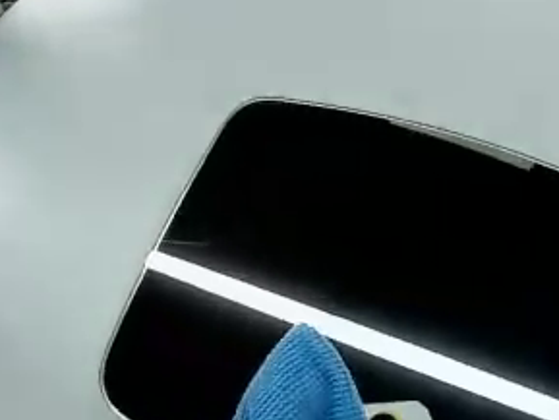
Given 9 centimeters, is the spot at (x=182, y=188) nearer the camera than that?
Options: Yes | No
No
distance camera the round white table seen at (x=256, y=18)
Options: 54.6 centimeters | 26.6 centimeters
26.6 centimeters
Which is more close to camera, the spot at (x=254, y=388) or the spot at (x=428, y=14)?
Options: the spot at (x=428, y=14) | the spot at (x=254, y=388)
the spot at (x=254, y=388)
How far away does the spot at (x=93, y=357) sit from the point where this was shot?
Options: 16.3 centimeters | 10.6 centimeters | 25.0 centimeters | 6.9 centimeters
16.3 centimeters
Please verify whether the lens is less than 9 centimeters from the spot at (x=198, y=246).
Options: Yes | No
No
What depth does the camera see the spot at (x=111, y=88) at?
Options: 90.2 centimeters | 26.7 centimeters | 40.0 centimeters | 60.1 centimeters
26.7 centimeters
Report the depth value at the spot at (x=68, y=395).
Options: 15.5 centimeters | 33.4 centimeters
15.5 centimeters
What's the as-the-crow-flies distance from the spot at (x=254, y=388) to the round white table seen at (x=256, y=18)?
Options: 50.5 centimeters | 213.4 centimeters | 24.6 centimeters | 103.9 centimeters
24.6 centimeters
